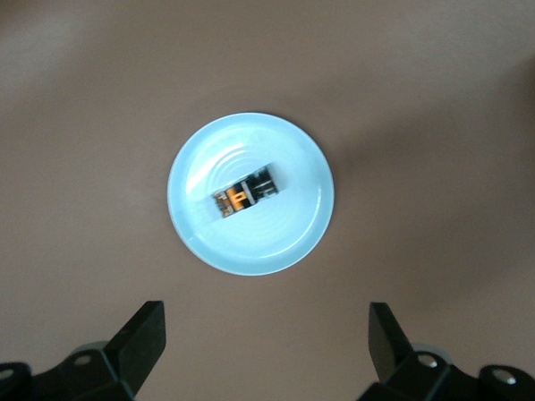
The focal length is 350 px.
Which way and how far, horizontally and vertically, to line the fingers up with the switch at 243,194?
38 mm to the left and 39 mm up.
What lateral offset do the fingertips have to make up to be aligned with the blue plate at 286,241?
Roughly 7 mm to the right for the blue plate at 286,241.
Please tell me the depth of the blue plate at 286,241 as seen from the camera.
About 411 mm.
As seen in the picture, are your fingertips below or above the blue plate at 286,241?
In the picture, the fingertips are below the blue plate at 286,241.
